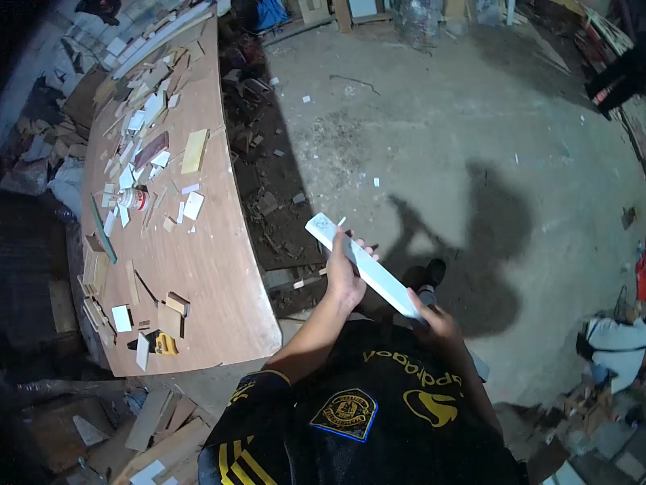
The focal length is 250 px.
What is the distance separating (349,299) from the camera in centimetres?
42.1

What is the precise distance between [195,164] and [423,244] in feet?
4.015

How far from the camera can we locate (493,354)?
123.9 centimetres

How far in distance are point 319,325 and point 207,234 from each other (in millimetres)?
545

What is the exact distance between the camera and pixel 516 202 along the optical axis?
129.4 centimetres

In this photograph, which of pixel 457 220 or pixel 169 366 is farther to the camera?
pixel 457 220

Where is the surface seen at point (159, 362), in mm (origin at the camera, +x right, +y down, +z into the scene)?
(-693, 480, 777)

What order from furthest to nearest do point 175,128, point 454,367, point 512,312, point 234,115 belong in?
point 234,115 → point 512,312 → point 175,128 → point 454,367

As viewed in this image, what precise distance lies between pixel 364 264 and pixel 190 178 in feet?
2.338

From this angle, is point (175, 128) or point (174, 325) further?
point (175, 128)

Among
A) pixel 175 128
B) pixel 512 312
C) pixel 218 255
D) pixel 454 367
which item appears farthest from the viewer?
pixel 512 312

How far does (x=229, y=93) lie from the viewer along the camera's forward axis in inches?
65.64

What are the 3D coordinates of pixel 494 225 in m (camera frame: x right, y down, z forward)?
(1.080, -0.116, 1.308)

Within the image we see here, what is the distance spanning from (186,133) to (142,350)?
0.918m

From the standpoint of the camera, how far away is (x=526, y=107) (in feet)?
3.996

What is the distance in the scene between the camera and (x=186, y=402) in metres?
1.443

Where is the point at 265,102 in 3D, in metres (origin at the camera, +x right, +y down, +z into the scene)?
(-0.440, -1.022, 1.585)

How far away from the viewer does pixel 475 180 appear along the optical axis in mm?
1329

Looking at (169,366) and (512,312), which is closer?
(169,366)

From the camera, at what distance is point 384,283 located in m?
0.457

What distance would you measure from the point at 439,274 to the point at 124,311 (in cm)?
164.1

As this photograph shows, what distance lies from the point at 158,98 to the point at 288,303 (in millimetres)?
1362

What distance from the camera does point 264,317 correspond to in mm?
714
